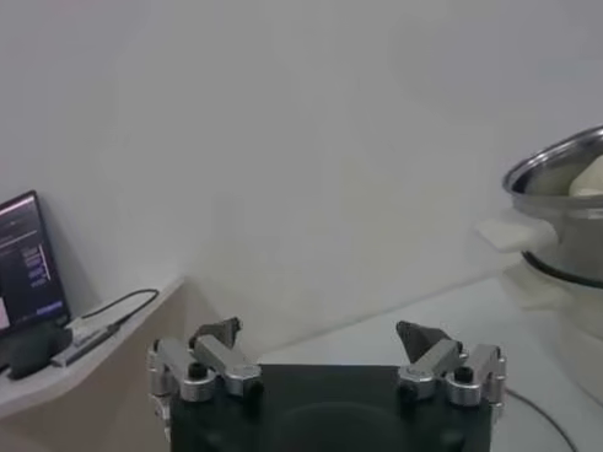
Estimate depth: the point at (324, 186).
(A) 2.158 metres (B) 0.386 metres (C) 0.685 metres (D) 1.215 metres
C
Estimate the camera's range to the point at (311, 312).
(A) 0.735 metres (B) 1.305 metres
A
How far away does the point at (335, 311) sit from the point where this was shot?
(A) 0.494 metres (B) 1.078 metres (C) 0.334 metres (D) 0.730 metres
D
what depth is the point at (84, 28) at
(A) 1.218 metres (B) 3.920 metres (C) 2.185 metres (D) 0.679 metres
D
